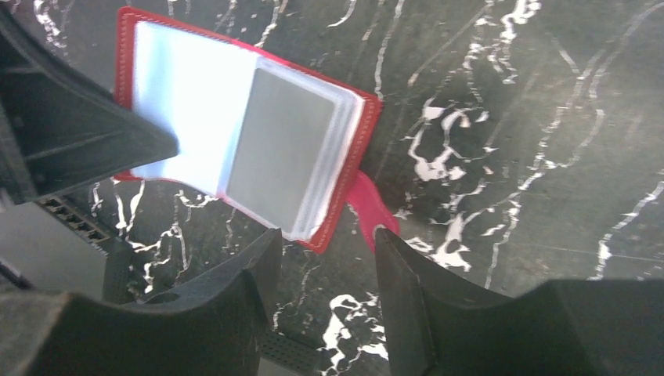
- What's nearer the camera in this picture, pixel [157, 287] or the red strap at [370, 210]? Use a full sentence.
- The nearer to the camera, of pixel [157, 287] and the red strap at [370, 210], is the red strap at [370, 210].
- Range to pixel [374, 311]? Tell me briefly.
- The distance between the lens and pixel [374, 311] is 0.219 m.
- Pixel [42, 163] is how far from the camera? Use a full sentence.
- In this image, the depth of pixel [42, 163] is roughly 0.170 m.
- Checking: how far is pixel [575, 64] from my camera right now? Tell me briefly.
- Pixel [575, 64] sits 0.146 m from the camera.
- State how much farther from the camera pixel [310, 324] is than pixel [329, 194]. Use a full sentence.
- Relative to the camera, pixel [310, 324] is deeper than pixel [329, 194] by 0.043 m.
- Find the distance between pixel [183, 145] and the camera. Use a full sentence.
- The estimated depth of pixel [183, 145] from the camera is 0.222 m.
